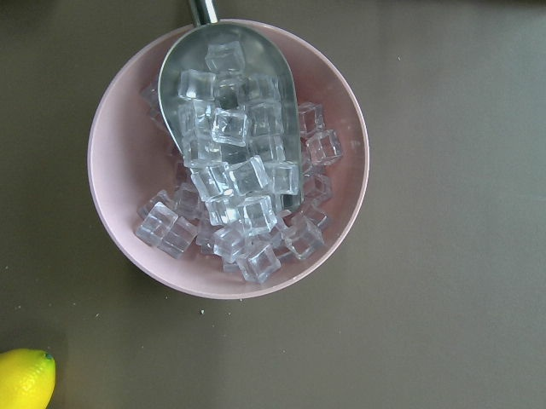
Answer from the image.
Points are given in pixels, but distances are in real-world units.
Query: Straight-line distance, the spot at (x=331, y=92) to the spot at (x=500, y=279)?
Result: 240 mm
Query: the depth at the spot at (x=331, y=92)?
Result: 299 mm
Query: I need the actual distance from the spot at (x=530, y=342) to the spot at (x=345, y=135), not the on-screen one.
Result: 266 mm
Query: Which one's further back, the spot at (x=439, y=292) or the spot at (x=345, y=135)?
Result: the spot at (x=439, y=292)
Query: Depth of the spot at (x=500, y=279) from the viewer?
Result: 369 mm
